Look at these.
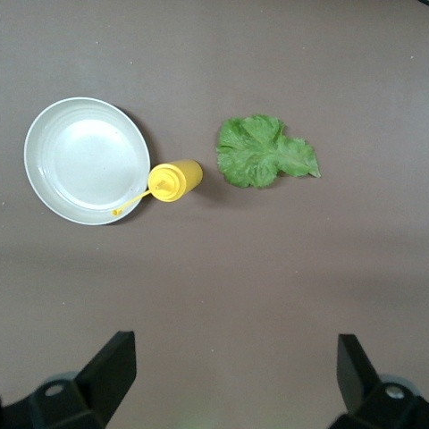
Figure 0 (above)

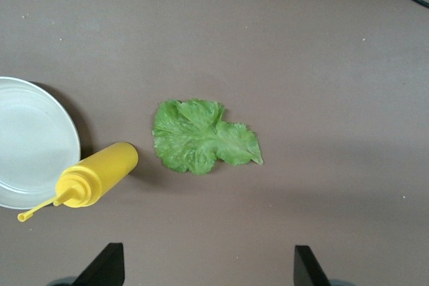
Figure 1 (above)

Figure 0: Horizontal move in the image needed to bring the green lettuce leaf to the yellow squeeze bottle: left.
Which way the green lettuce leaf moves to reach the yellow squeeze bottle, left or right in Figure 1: left.
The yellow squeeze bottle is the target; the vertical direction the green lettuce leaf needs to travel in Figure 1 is down.
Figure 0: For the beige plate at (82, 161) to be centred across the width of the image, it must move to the right.
